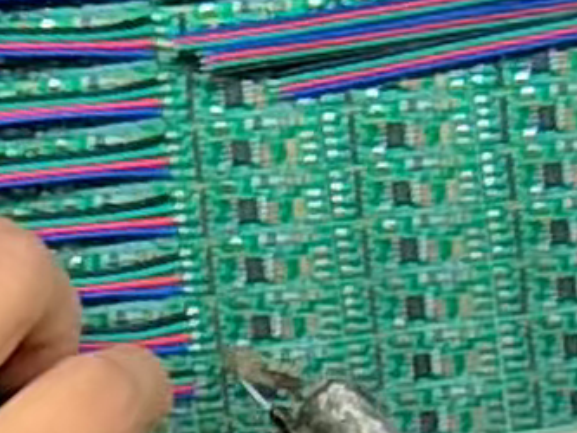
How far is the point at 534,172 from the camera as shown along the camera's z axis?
28.1cm

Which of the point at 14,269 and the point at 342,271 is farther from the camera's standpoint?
the point at 342,271

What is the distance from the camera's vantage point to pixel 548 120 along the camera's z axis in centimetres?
28.2

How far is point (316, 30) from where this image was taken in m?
0.272

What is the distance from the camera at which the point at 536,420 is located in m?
0.280

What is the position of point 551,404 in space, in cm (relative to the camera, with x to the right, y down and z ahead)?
(5.5, 4.0, 28.0)

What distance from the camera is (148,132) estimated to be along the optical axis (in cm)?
26.6

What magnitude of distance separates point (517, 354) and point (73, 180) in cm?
9.9

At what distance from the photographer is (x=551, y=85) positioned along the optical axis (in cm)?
28.1

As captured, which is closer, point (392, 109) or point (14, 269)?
point (14, 269)

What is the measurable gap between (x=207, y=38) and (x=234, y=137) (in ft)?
0.069

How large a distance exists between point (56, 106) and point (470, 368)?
0.334 ft

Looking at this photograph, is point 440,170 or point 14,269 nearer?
point 14,269

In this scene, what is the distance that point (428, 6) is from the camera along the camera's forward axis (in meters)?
0.275

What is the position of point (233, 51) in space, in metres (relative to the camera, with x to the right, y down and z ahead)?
(-0.011, -0.034, 0.269)

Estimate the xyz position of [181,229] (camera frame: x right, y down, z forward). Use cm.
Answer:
(-2.2, 0.3, 26.8)

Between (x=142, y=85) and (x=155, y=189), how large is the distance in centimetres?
2.1

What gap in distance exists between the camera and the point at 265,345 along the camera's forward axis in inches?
10.67

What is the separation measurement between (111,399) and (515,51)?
0.392 ft

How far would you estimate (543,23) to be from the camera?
279 mm
